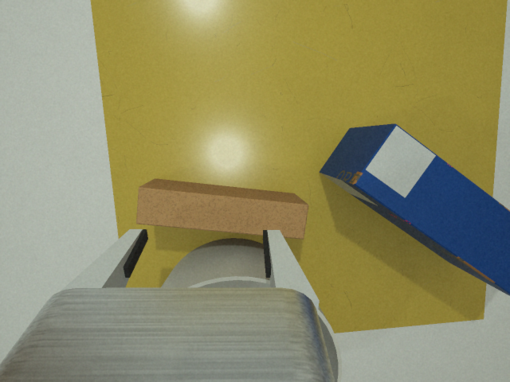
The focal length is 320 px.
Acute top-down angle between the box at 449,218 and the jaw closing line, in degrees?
33°
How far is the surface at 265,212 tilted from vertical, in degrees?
90°
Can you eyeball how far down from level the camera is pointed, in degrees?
80°
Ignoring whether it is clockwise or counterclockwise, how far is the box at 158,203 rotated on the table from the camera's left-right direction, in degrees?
7°
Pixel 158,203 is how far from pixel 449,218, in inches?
6.5 in
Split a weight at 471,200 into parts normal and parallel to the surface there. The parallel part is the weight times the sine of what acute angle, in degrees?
0°
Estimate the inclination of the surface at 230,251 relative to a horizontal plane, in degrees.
87°
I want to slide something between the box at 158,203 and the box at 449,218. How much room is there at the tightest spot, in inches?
0.9 in
